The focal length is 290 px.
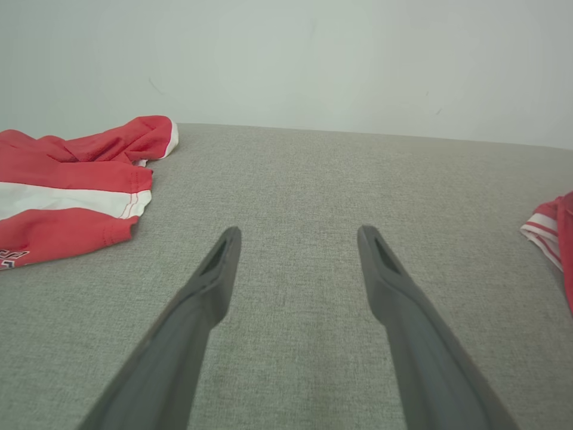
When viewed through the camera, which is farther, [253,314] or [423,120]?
[423,120]

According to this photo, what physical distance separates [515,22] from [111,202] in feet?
2.306

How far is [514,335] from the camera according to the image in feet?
0.558

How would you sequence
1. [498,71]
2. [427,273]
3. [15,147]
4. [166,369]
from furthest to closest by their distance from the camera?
[498,71], [15,147], [427,273], [166,369]

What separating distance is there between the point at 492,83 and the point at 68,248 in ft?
2.372

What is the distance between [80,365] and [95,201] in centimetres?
14.3

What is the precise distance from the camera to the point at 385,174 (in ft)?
1.027

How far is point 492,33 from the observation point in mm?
510

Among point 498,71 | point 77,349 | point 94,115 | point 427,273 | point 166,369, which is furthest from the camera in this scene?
point 94,115

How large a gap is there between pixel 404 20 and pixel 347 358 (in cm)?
58.8

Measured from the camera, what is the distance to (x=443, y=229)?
0.790ft

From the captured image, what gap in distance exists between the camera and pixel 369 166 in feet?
1.073

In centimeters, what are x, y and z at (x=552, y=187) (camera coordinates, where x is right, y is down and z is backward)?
(29.6, -3.1, -30.2)

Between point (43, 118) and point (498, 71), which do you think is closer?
point (498, 71)

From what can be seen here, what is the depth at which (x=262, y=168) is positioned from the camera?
1.051ft

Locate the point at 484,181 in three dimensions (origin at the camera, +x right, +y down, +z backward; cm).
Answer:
(21.8, -3.7, -30.6)

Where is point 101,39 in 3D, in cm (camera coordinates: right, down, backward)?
(-35.4, -33.7, -56.0)

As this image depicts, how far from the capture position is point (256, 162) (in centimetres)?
33.3

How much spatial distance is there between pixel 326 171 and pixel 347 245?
4.52 inches

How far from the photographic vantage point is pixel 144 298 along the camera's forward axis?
19.1cm

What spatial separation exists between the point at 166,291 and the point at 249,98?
0.503m

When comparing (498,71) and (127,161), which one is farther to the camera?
(498,71)

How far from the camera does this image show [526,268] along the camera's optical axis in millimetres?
208
